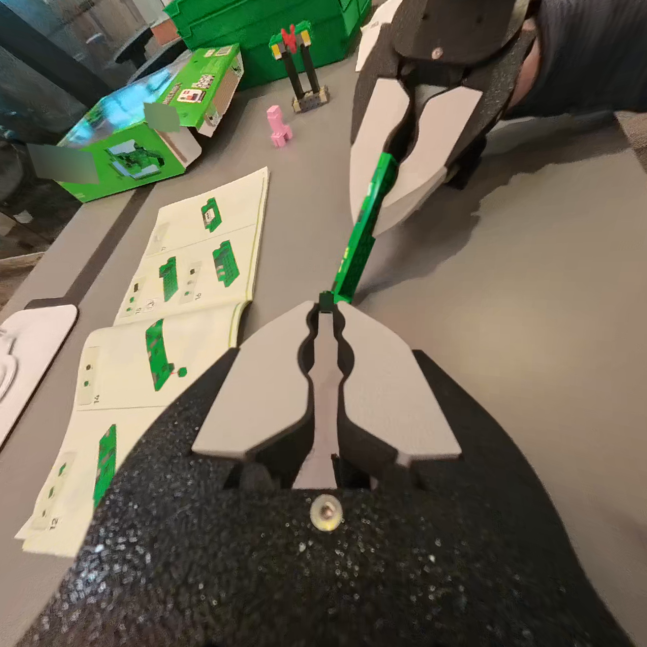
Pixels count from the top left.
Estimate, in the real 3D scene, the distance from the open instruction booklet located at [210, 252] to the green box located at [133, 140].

9.7 inches

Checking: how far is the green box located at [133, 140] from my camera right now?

15.3 inches

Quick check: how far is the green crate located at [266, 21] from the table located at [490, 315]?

21.3 inches

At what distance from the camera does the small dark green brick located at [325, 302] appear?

5.5 inches

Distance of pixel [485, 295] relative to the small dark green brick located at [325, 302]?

4.6 inches

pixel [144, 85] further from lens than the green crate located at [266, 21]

Yes

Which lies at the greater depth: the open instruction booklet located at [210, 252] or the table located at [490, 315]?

The open instruction booklet

